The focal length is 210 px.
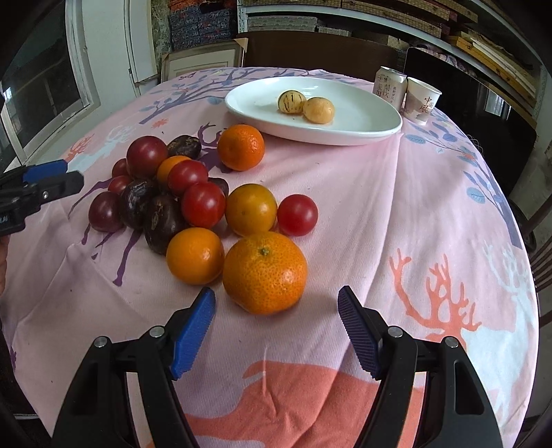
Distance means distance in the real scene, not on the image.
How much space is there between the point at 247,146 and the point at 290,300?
0.133 m

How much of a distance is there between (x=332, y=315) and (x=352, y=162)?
0.164m

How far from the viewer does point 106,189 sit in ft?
0.637

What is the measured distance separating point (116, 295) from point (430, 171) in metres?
0.346

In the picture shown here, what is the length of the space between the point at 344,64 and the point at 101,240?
1.209 metres

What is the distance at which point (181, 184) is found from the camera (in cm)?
13.3

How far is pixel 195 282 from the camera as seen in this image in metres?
0.121

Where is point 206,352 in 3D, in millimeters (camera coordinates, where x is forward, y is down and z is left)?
(104, 68, 41)

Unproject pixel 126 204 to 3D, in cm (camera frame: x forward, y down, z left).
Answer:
(13.3, -2.4, 11.7)

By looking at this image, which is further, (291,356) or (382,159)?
(382,159)

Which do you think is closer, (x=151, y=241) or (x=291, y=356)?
(x=291, y=356)

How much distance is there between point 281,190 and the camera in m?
0.183

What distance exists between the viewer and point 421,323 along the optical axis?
4.43 inches

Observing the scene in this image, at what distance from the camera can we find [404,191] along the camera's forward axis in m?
0.184

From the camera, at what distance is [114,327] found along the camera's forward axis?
0.106 m

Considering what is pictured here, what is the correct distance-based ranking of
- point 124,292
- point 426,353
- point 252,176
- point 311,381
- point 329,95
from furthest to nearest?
point 329,95, point 252,176, point 124,292, point 311,381, point 426,353

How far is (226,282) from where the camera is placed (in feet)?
0.353

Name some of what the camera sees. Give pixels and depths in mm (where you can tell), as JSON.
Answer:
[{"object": "plate", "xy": [362, 127]}, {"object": "large orange", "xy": [265, 272], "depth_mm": 99}]
